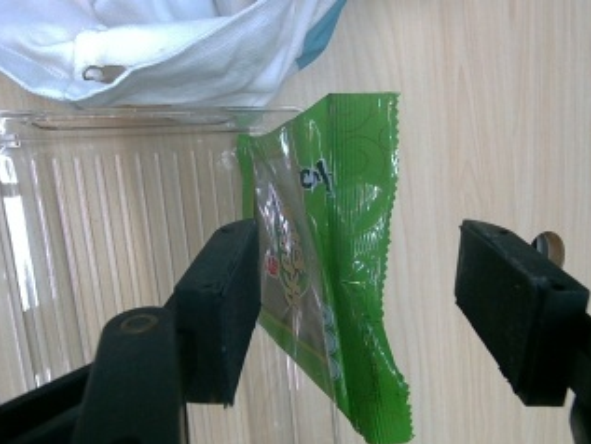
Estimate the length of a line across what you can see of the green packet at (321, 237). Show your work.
Actual span ≈ 10.2 cm
Endpoints: (315, 104), (329, 393)
Span in the image = √((329 - 315)² + (393 - 104)²) = 289 px
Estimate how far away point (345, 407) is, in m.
0.140
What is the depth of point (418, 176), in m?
0.307
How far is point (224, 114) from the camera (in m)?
0.240
